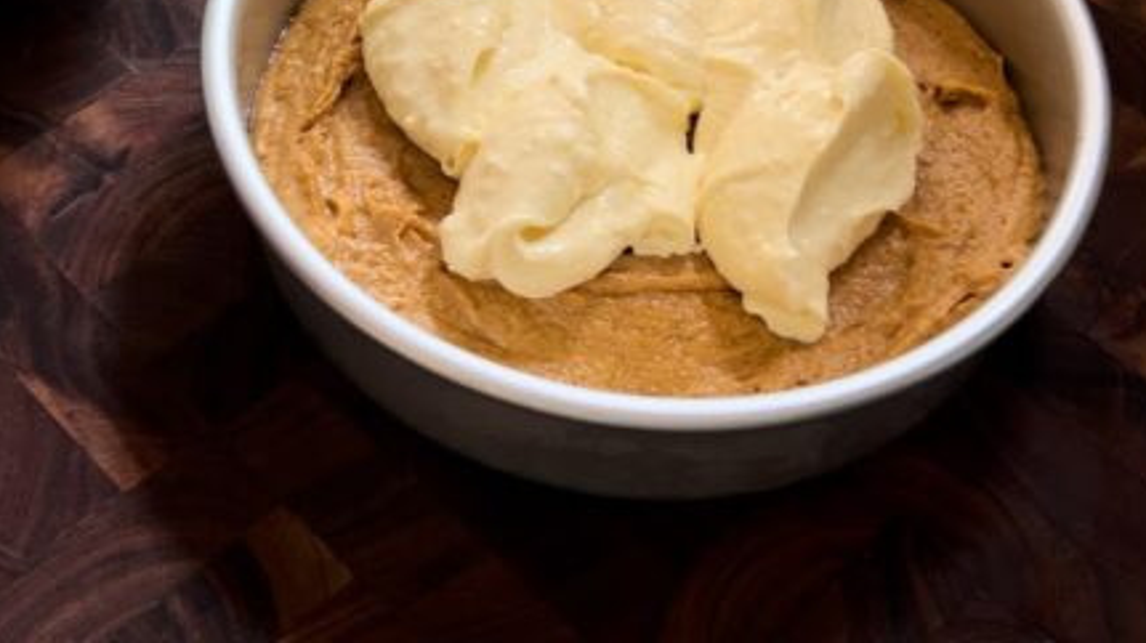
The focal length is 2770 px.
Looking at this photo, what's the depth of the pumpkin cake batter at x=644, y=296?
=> The camera is 67.8 cm from the pumpkin cake batter at x=644, y=296.
